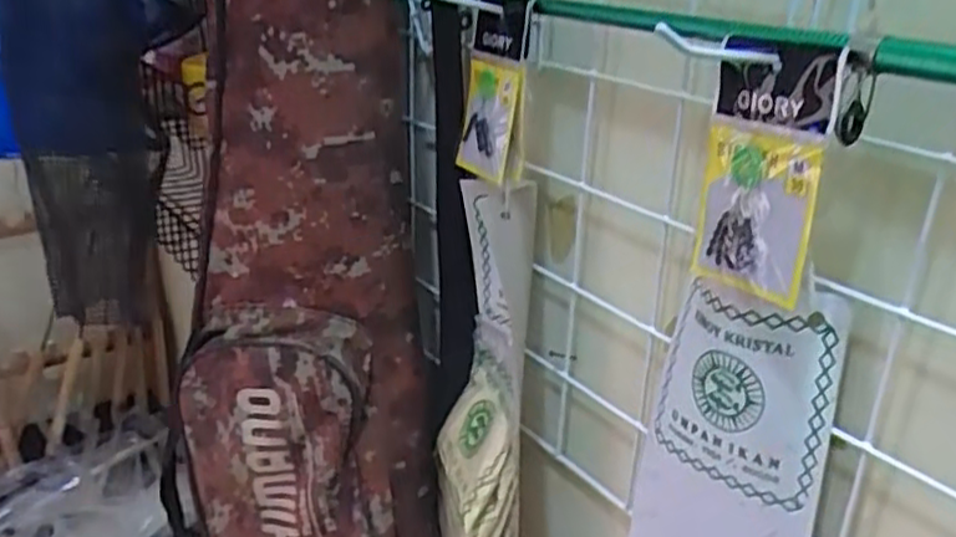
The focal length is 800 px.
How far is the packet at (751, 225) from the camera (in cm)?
30.7
